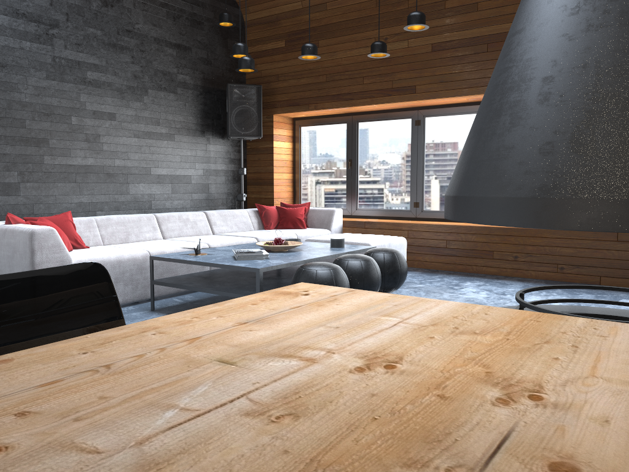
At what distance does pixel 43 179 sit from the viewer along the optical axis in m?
5.46

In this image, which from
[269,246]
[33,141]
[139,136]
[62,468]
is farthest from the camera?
[139,136]

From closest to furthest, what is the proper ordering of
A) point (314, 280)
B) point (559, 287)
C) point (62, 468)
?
point (62, 468)
point (559, 287)
point (314, 280)

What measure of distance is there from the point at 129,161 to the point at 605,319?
5605 millimetres

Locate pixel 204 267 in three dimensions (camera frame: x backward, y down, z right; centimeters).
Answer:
(-504, 30, -101)

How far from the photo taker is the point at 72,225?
4634mm

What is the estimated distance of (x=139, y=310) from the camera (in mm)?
4273

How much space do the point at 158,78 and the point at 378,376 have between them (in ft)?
21.3

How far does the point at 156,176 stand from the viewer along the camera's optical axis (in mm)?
6593

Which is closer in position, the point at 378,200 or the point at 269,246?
the point at 269,246

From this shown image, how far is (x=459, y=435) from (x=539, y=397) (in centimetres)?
15

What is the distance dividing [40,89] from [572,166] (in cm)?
533

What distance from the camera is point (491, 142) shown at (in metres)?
1.76

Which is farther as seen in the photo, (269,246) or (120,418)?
(269,246)

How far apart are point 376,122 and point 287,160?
1448 millimetres

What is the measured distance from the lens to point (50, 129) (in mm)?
5484

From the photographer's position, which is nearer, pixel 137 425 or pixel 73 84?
pixel 137 425

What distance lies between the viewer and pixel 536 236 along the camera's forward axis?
568 cm

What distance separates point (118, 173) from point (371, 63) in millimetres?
3260

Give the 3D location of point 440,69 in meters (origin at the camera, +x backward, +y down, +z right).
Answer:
(-6.14, -1.86, 1.42)

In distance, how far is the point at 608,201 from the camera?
143 centimetres

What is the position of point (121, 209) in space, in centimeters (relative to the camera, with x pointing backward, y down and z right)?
(-622, -29, -220)

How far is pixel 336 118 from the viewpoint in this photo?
7.50m
